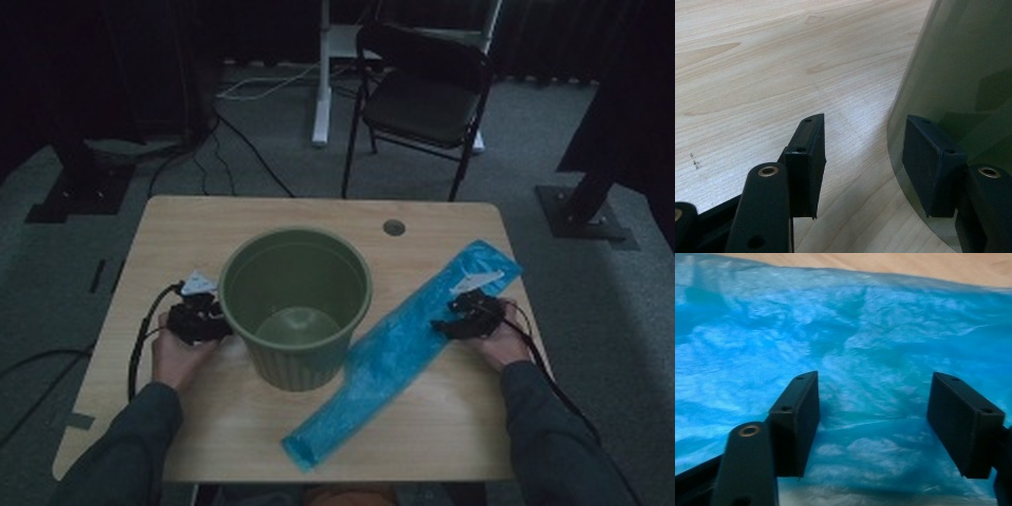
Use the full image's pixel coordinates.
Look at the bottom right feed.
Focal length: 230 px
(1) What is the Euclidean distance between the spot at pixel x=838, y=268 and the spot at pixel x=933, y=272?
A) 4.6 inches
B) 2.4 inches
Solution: B
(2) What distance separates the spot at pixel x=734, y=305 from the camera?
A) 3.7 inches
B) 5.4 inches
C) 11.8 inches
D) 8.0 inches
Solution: B
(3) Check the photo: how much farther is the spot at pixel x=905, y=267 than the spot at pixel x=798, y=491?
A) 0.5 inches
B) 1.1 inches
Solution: B
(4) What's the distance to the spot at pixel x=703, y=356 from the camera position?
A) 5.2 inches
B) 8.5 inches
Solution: A
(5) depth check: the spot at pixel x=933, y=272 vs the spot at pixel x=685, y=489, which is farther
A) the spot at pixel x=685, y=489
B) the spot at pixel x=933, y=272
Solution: B
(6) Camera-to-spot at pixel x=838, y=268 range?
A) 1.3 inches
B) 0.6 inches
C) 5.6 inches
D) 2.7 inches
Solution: C
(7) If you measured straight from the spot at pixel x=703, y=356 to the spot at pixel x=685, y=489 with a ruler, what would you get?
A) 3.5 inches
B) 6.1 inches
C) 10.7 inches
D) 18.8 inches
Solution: A
